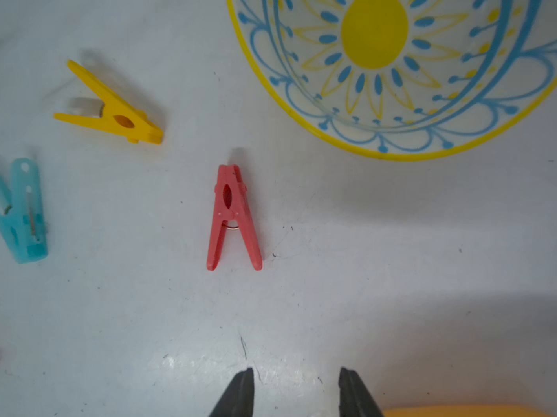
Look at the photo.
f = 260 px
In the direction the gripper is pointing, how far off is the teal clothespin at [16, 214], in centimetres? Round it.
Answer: 8 centimetres
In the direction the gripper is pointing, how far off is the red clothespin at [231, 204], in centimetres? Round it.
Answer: 7 centimetres
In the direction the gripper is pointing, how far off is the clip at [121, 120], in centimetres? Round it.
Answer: 9 centimetres
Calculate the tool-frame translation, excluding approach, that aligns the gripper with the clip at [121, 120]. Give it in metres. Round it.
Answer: left 0.10 metres and up 0.08 metres
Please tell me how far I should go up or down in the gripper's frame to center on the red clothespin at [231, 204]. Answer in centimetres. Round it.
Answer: up 4 centimetres
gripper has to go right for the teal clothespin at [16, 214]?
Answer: no
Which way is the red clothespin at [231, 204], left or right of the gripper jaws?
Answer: left
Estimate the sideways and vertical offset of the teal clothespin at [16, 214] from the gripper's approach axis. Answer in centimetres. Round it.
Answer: left 17 centimetres and up 3 centimetres
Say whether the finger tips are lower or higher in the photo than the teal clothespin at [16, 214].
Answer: lower
